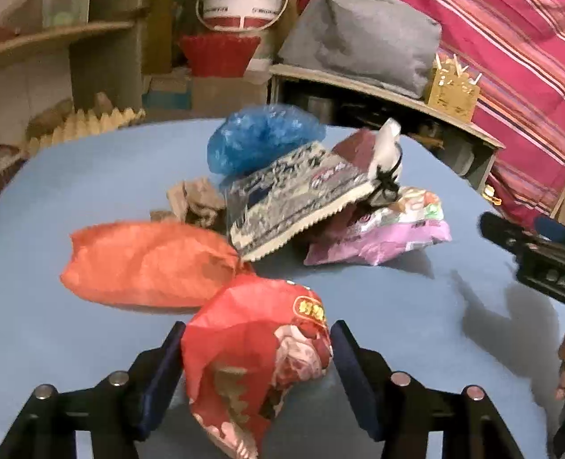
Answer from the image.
Comparing the blue plastic bag located at (258, 138) and the orange bag located at (146, 267), the smaller distance from the camera belongs to the orange bag.
Comparing the patterned packet located at (293, 200) and the white pouch located at (387, 147), the smaller distance from the camera belongs to the patterned packet.
Comparing the red wrapper located at (258, 352) and the pink packet located at (383, 236), the smaller distance from the camera belongs to the red wrapper.
Comparing the brown scrap located at (195, 198) and the point at (218, 40), the smaller distance from the camera belongs to the brown scrap located at (195, 198).
Comparing the point at (322, 138) and the point at (292, 381), the smaller distance from the camera belongs to the point at (292, 381).
Comparing the point at (324, 239) and the point at (291, 199), the smaller distance from the camera belongs to the point at (291, 199).
